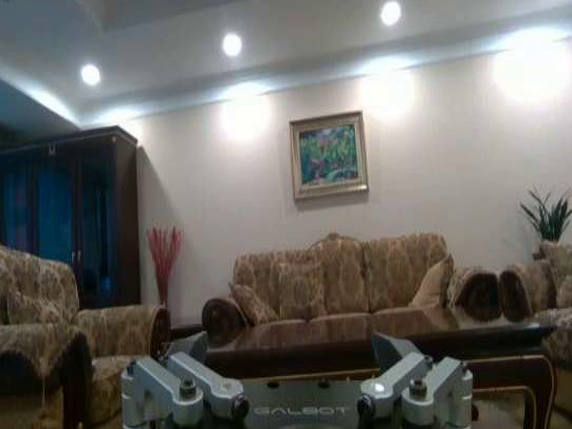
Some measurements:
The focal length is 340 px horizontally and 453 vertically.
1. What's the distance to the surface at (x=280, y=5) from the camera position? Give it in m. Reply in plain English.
The surface at (x=280, y=5) appears at a camera distance of 3.06 m.
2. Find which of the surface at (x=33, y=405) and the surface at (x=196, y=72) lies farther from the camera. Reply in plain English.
Measured from the camera, the farther of the surface at (x=33, y=405) and the surface at (x=196, y=72) is the surface at (x=196, y=72).
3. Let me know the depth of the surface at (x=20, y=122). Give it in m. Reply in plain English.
The distance from the camera to the surface at (x=20, y=122) is 3.70 m.
